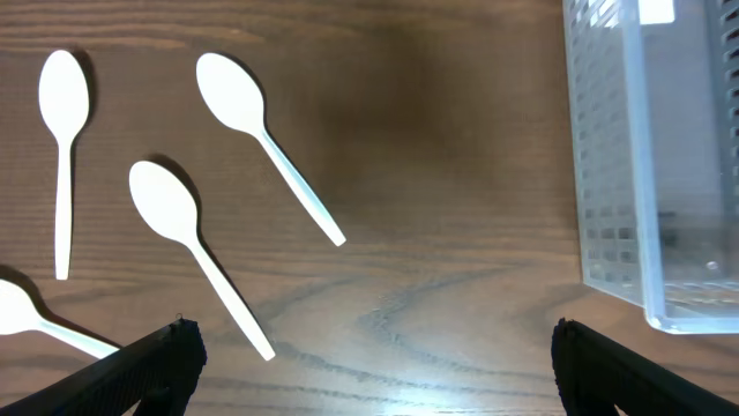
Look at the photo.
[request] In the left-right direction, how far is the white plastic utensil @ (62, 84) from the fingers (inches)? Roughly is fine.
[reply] Probably 9 in to the left.
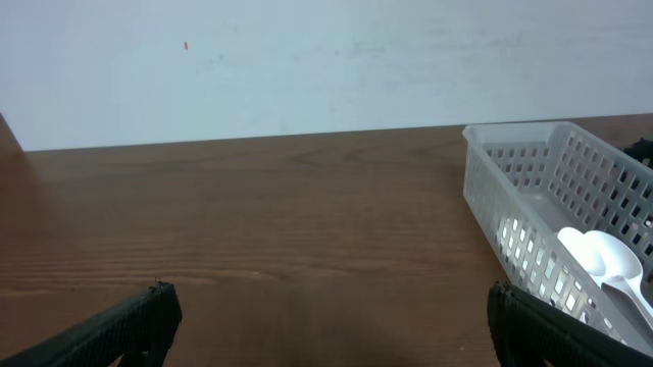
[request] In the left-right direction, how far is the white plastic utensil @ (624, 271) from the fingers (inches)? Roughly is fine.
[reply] Probably 10 in to the right.
